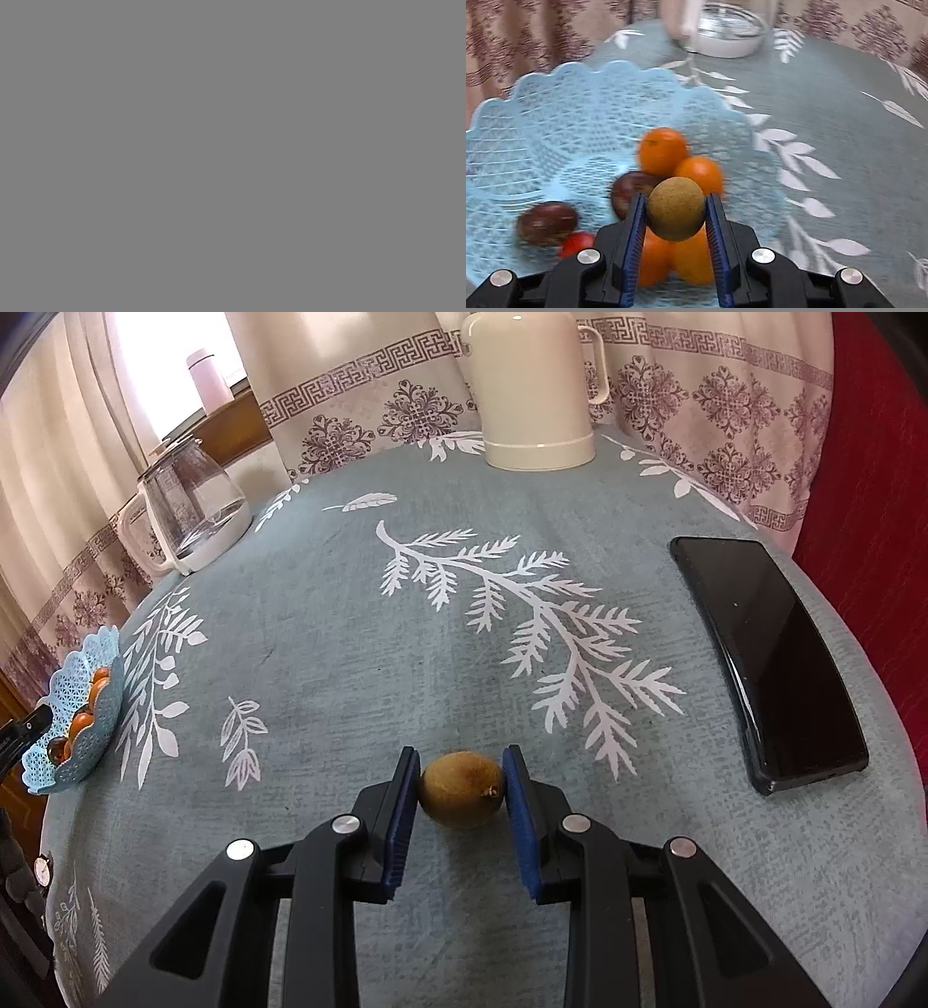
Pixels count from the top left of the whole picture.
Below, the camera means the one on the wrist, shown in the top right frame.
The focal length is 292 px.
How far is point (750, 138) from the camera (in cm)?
21.3
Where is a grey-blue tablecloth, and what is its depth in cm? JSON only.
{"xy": [866, 150], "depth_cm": 27.5}
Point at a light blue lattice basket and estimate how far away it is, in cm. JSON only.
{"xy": [525, 122], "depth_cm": 20.7}
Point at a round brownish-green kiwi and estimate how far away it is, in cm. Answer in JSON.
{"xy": [675, 208], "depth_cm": 11.2}
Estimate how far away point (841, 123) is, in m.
0.309
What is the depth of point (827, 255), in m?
0.184
